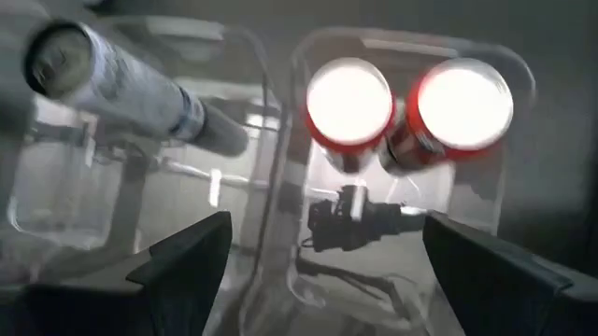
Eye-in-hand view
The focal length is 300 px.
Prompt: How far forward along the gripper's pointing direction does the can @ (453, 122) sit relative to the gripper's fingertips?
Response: 0.093 metres.

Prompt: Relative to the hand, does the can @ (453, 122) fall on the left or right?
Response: Right.

